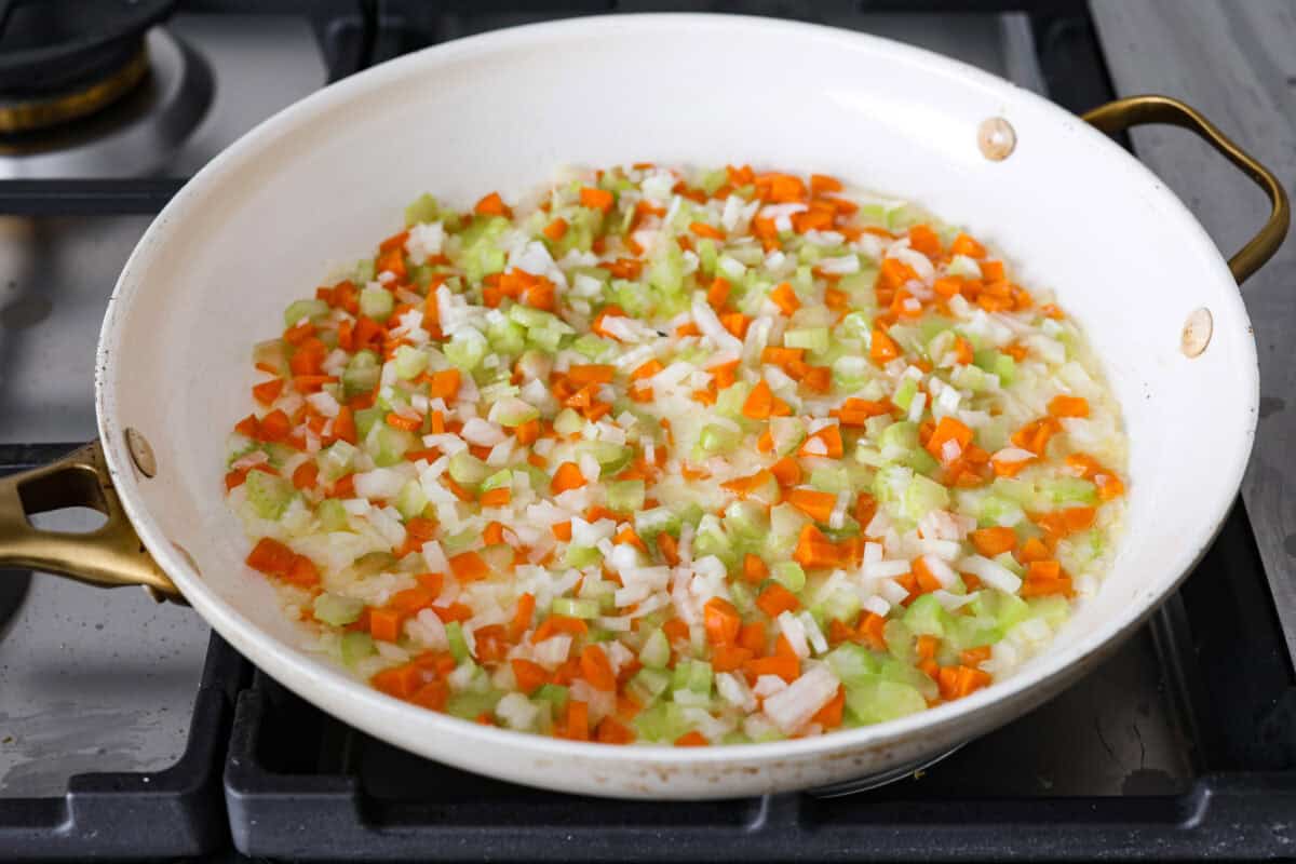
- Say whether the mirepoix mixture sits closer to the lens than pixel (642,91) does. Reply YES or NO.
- YES
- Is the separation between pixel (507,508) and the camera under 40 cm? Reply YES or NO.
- NO
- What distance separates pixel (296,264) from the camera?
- 62.1 cm
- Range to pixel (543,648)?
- 52.1 cm
